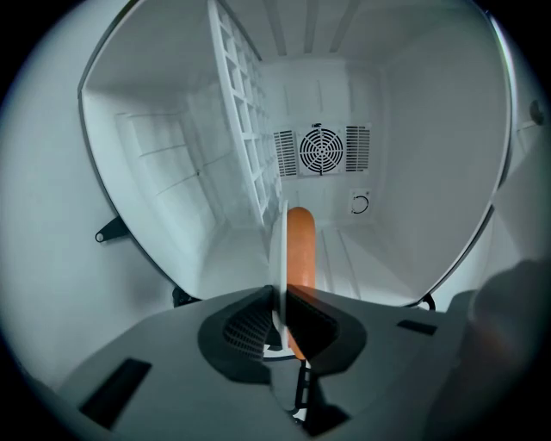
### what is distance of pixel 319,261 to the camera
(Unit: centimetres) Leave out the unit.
23.4

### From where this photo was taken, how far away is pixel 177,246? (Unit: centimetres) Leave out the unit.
19.1

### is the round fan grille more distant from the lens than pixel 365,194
Nope.

